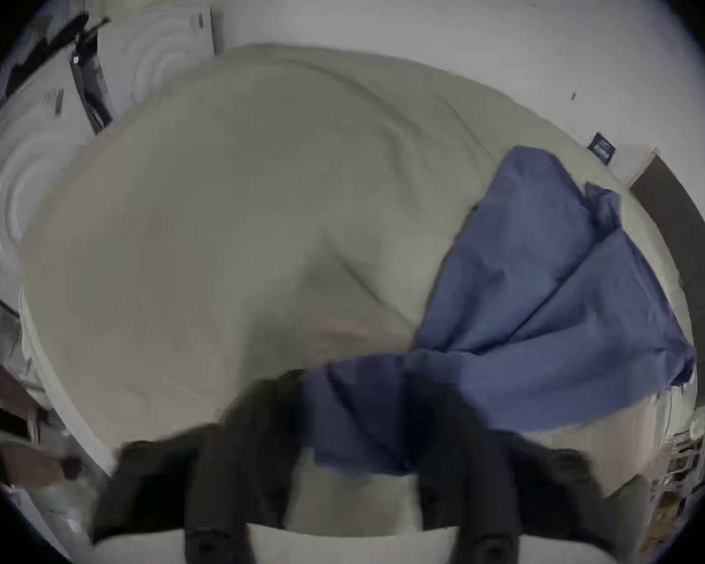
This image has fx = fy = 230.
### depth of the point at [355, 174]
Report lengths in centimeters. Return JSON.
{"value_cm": 19.6}

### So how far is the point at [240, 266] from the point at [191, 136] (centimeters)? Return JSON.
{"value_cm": 23.1}

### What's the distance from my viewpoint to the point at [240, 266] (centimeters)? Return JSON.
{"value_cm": 15.2}

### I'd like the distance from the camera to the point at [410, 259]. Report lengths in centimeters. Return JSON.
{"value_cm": 16.8}

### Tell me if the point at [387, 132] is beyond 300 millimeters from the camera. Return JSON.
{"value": false}

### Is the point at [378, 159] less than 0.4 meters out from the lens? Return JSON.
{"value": true}

